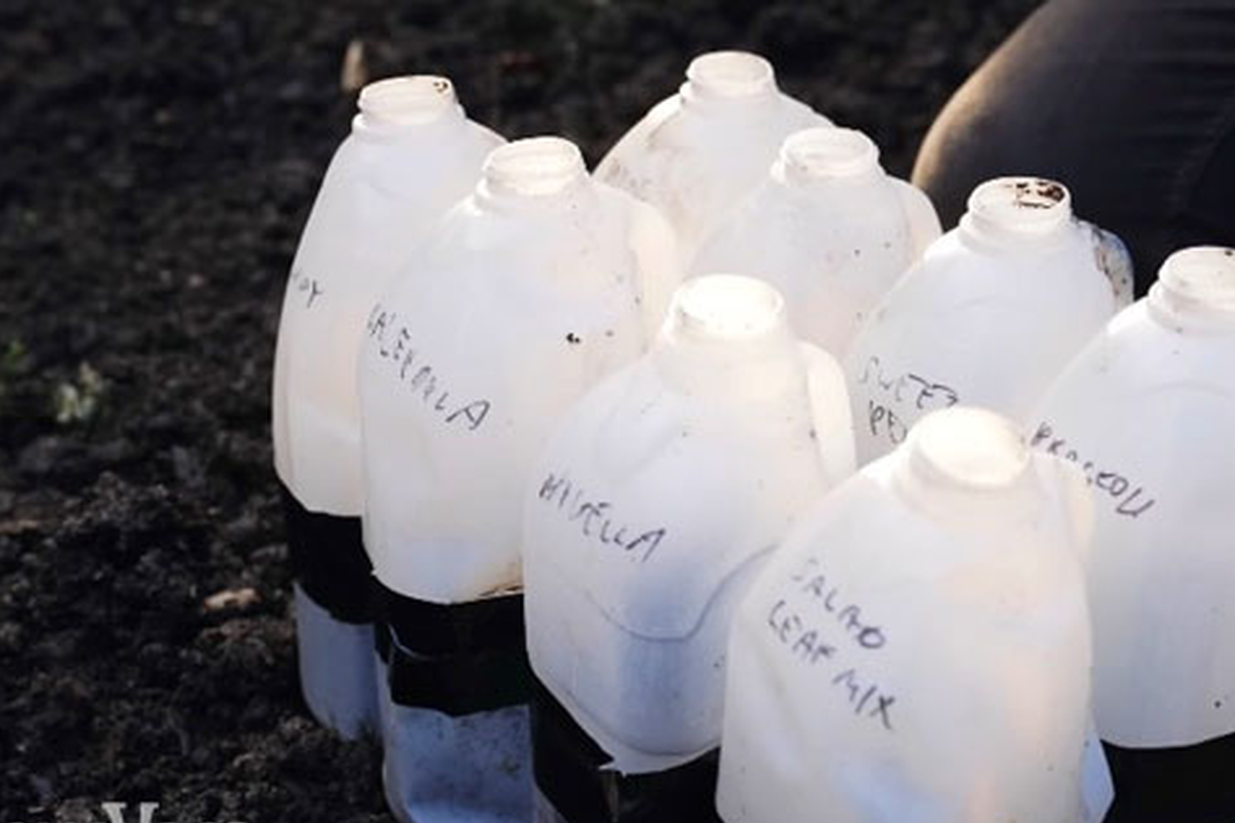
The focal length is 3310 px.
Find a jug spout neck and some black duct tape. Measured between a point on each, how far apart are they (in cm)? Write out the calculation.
Jug spout neck: at (728, 342), depth ≈ 104.2 cm
Black duct tape: at (1220, 777), depth ≈ 110.2 cm
Offset in the image plane ≈ 21.6 cm
Depth offset = 110.2 - 104.2 = 6.0 cm
Total distance = √(offset in the image plane² + depth offset²) = √(21.6² + 6.0²) = 22.4 cm
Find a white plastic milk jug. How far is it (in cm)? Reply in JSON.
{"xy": [472, 467], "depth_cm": 113.5}
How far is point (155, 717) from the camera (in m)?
1.294
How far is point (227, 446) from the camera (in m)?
1.476
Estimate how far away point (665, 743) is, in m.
1.083
